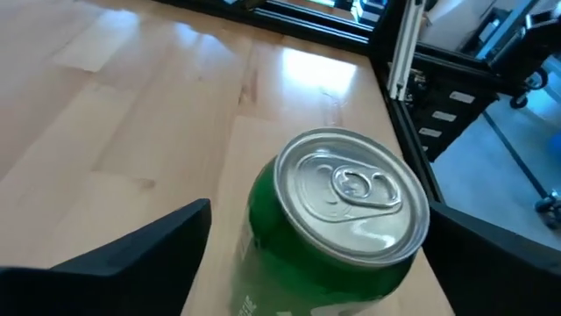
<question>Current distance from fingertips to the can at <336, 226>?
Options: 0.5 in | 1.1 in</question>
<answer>1.1 in</answer>
